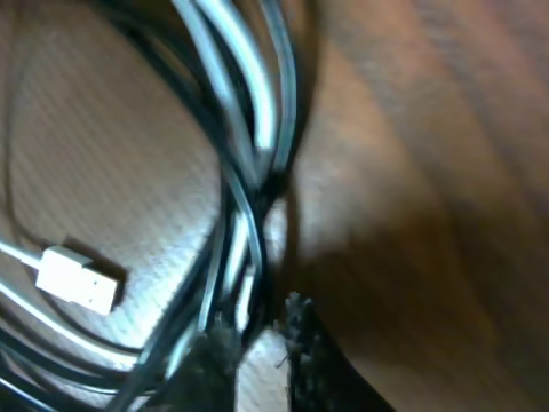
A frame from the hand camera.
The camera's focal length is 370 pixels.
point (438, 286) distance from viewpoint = 9 centimeters
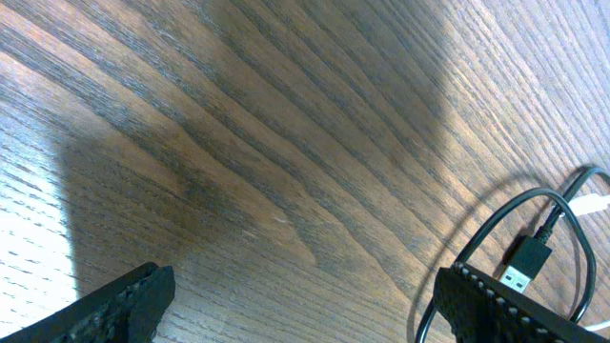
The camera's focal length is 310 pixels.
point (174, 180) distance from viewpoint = 10 centimeters
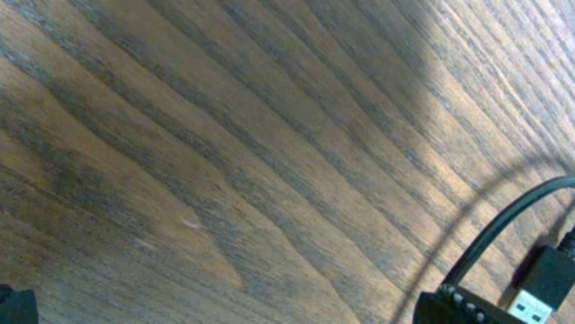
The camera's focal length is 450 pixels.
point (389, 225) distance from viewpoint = 15 centimeters
